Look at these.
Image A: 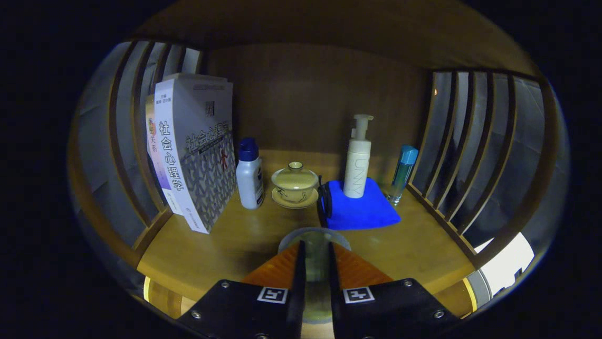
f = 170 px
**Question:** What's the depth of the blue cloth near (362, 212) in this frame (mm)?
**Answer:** 276 millimetres

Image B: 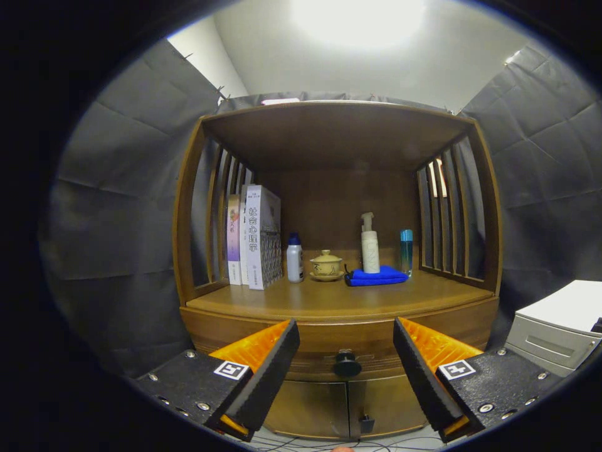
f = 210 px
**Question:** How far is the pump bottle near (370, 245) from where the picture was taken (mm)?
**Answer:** 507 millimetres

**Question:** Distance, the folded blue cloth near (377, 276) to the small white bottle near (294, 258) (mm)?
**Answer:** 198 millimetres

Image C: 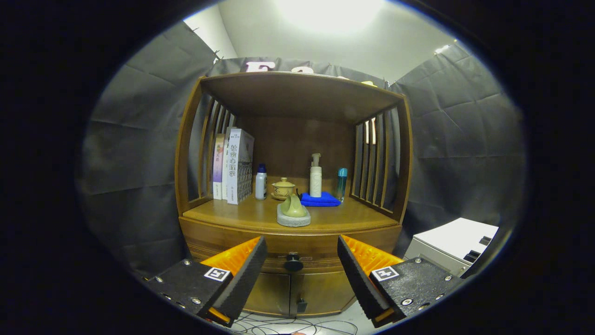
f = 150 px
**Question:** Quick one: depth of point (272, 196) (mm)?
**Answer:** 565 millimetres

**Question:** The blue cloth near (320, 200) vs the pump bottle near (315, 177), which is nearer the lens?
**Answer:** the blue cloth

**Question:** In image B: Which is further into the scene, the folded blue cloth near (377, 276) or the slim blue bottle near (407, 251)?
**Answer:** the slim blue bottle

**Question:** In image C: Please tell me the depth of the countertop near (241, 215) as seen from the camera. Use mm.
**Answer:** 335 millimetres

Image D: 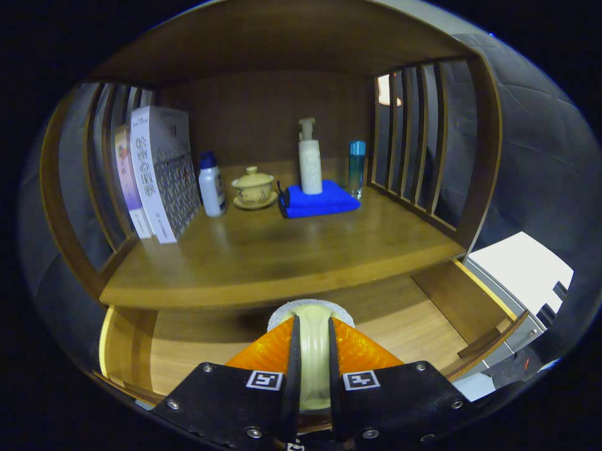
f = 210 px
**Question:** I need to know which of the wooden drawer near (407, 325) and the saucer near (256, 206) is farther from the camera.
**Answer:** the saucer

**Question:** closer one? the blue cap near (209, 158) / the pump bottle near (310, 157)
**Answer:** the blue cap

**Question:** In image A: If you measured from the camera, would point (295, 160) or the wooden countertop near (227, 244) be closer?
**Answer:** the wooden countertop near (227, 244)

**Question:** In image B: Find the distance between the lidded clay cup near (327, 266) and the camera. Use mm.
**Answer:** 480 millimetres

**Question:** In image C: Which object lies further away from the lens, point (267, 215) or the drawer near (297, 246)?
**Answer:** point (267, 215)

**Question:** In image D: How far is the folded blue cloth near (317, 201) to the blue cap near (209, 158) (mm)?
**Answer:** 213 millimetres

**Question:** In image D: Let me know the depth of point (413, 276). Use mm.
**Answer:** 326 millimetres

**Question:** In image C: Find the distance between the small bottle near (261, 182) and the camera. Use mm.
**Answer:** 493 millimetres

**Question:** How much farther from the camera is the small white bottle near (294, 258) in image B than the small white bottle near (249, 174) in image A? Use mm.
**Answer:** 225 millimetres

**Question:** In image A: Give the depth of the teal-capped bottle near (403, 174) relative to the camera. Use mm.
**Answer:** 299 millimetres

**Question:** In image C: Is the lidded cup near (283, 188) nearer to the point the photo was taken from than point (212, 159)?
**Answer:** no

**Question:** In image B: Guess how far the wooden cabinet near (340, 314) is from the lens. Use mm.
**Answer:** 263 millimetres

